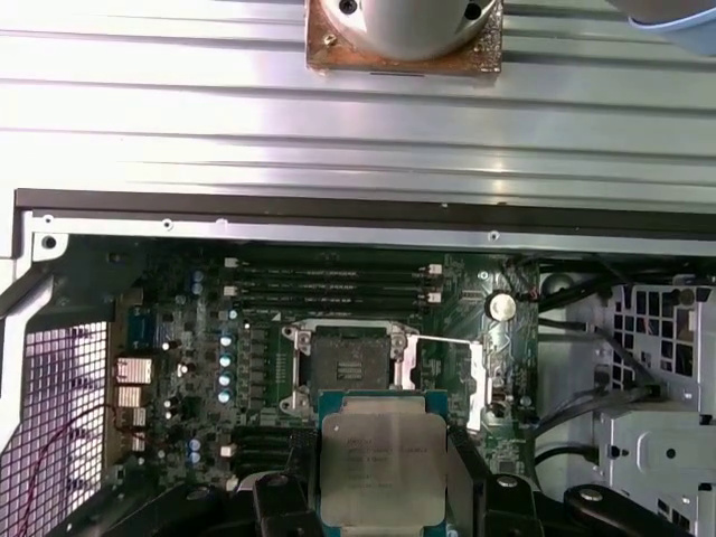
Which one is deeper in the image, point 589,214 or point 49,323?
The farther one is point 49,323.
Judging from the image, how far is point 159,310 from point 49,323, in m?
roughly 0.100 m
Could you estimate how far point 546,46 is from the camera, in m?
Maybe 0.365 m.
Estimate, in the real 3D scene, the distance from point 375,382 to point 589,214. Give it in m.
My estimate is 0.197 m.
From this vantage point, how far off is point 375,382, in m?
0.331 m, roughly.
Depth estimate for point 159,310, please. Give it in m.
It's 0.331 m away.
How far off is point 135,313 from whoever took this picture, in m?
The camera is 0.323 m from point 135,313.
